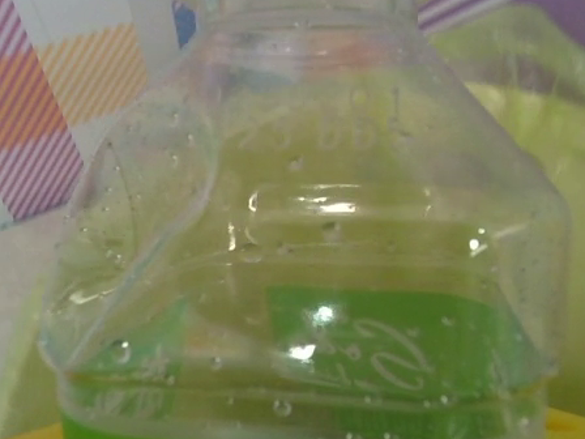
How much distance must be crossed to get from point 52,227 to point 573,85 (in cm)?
49.4

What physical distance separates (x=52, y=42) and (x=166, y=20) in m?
0.103

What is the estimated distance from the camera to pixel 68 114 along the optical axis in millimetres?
502

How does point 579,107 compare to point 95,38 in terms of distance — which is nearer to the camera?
point 579,107

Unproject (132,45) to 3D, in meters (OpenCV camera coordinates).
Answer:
(-0.150, -0.164, 0.490)

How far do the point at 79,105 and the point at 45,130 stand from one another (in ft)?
0.133

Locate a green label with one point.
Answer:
[314, 310]

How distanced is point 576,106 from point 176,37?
16.02 inches

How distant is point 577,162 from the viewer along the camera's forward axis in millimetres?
206

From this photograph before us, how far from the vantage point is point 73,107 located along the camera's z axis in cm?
50.1

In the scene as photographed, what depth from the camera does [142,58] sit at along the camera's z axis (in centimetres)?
50.3

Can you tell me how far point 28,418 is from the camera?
0.416 feet

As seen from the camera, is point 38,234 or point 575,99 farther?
point 38,234

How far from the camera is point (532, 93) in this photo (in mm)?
201

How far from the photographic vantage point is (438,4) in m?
0.275

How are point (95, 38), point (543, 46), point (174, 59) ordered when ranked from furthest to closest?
1. point (174, 59)
2. point (95, 38)
3. point (543, 46)

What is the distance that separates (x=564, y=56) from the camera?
191mm

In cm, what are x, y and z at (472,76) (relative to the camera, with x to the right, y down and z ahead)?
(7.2, -5.7, 20.3)
